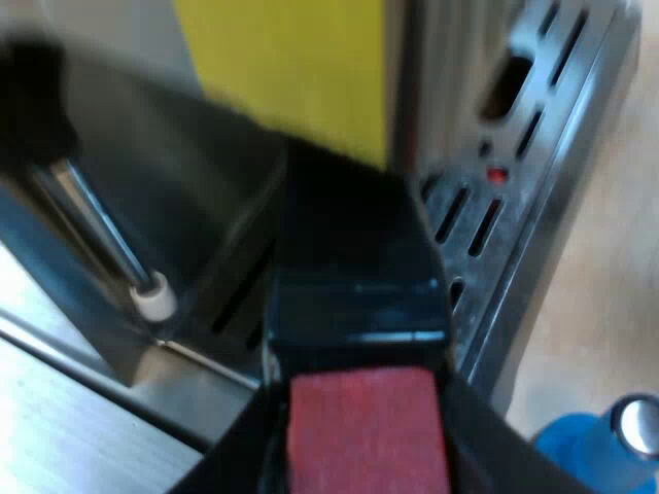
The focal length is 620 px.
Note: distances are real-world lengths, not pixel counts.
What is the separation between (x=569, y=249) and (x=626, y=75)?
0.10 m

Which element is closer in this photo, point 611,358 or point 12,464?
point 12,464

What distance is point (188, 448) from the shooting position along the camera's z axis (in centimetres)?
23.4

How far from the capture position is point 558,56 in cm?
33.6

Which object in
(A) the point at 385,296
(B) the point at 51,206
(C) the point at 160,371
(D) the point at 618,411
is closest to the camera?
(A) the point at 385,296

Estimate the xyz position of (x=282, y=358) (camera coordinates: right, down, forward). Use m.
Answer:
(-0.008, 0.014, 0.088)

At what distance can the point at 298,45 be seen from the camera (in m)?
0.07

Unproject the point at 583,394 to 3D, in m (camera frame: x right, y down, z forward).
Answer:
(0.114, 0.061, 0.291)

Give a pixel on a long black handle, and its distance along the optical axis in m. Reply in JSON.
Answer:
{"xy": [350, 268], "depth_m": 0.095}

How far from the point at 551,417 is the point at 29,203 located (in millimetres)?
231

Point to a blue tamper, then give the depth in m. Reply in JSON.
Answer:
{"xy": [592, 458], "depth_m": 0.236}

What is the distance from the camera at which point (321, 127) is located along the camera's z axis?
0.08 meters

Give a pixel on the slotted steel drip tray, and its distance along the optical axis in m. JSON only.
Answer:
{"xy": [546, 175], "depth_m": 0.294}

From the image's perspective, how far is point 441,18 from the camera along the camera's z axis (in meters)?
0.07

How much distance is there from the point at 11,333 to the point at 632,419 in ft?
0.80

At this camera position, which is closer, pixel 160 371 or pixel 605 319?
pixel 160 371

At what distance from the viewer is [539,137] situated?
12.06 inches

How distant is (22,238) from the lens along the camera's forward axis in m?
0.18

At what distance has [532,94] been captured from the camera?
32.2cm

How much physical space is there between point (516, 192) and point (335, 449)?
23.0 cm
